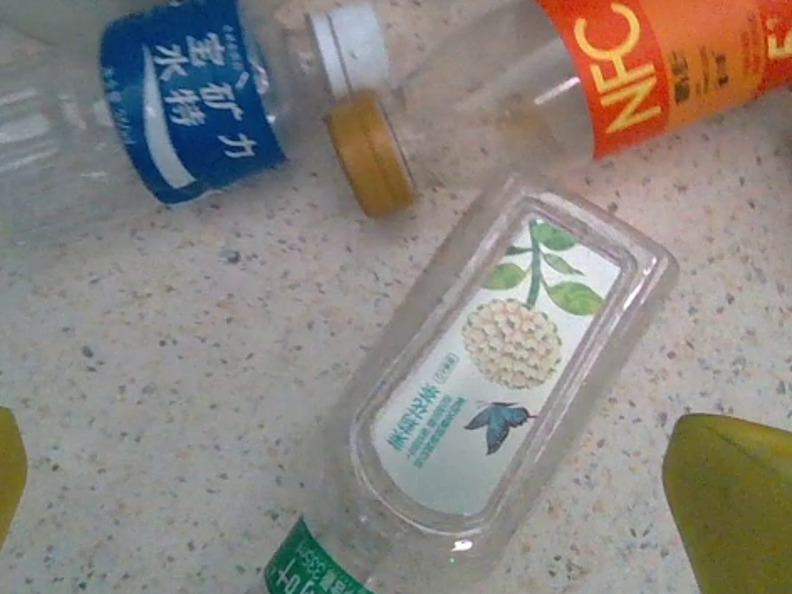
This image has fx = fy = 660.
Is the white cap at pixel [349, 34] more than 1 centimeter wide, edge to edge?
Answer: Yes.
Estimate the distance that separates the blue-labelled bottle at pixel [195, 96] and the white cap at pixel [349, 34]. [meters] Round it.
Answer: 0.05 meters.
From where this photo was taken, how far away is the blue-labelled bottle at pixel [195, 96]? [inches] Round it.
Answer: 8 inches.
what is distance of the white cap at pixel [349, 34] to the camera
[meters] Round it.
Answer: 0.21 meters.
